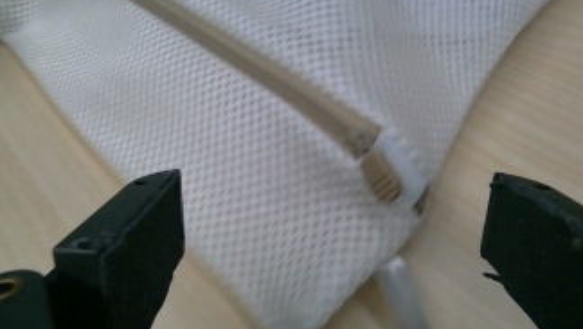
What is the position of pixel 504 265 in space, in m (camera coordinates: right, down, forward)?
(0.048, 0.023, 0.088)

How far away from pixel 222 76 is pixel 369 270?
0.106 m

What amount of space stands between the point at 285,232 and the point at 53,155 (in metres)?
0.125

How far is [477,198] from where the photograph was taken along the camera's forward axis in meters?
0.155

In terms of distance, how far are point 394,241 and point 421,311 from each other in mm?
25

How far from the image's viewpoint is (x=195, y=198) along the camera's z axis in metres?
0.162

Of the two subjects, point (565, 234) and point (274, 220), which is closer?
point (565, 234)

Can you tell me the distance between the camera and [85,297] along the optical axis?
0.209 feet

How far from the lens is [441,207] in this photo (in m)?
0.154

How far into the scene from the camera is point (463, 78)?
18.5 cm

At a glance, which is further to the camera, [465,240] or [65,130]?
[65,130]

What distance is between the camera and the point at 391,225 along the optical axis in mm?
141

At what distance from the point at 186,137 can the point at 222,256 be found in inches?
2.27

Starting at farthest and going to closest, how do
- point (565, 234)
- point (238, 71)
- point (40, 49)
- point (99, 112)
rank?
point (40, 49) → point (99, 112) → point (238, 71) → point (565, 234)

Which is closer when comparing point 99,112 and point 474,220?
point 474,220

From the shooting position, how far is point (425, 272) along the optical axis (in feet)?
0.448

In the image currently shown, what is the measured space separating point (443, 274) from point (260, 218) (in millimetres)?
69

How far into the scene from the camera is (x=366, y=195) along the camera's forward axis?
14.4 cm

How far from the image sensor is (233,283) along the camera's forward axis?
0.144 m

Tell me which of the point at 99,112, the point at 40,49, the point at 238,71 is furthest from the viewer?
the point at 40,49

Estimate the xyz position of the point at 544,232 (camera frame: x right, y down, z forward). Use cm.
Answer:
(4.9, 1.3, 7.6)

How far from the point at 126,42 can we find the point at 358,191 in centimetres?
15.1

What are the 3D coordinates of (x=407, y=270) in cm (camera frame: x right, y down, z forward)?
(4.1, 3.7, 13.7)
